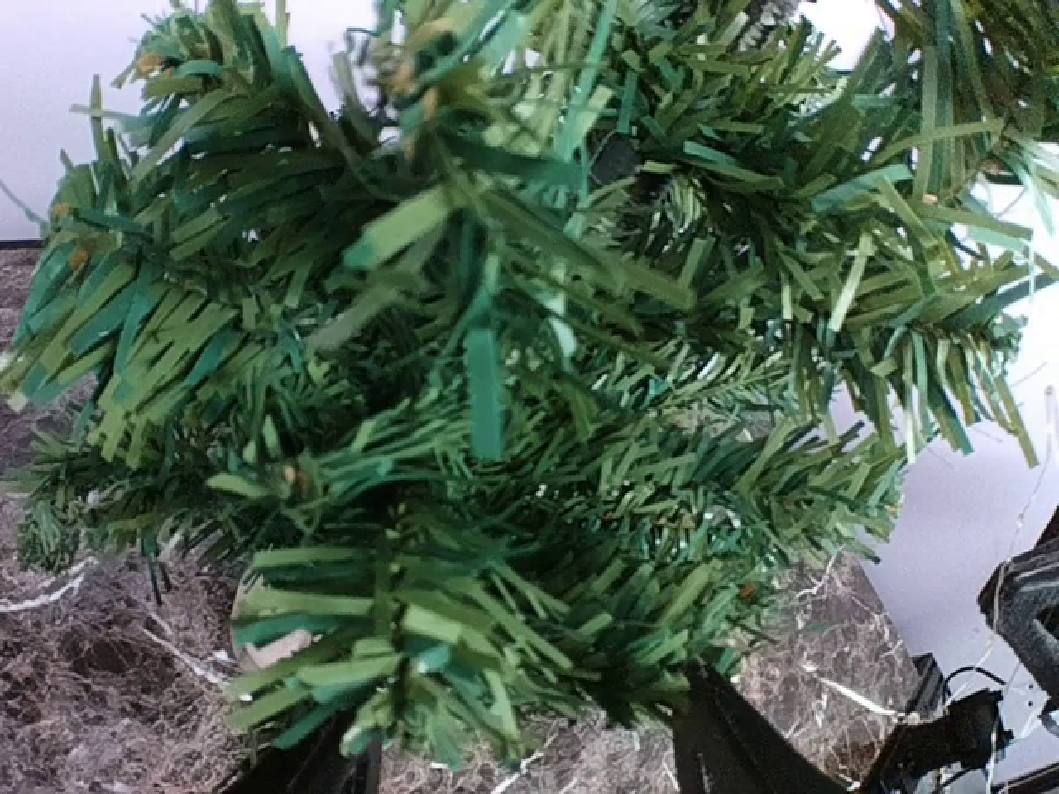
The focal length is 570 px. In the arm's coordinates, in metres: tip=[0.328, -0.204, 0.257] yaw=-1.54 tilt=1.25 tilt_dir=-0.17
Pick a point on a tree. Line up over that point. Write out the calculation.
Tree: at (465, 243)
Spot straight below the gripper: (528, 699)
Offset right in the image ≈ -0.044 m
Offset up in the image ≈ 0.019 m
Image right, in the arm's axes = (cos(yaw), sin(yaw)) = (cos(-1.54), sin(-1.54)) = (0.031, -1.000)
Image up, in the arm's axes = (-sin(yaw), cos(yaw)) = (1.000, 0.031)
Move = offset right × image right + offset up × image up = -0.044 × (0.031, -1.000) + 0.019 × (1.000, 0.031) = (0.018, 0.045) m
Target = tip + move = (0.328, -0.204) + (0.018, 0.045) = (0.346, -0.159) m
Distance to move = √(0.018² + 0.045²) = 0.048 m
Lined up before the move (within 0.02 m)? 0.048 ≥ 0.02, so no
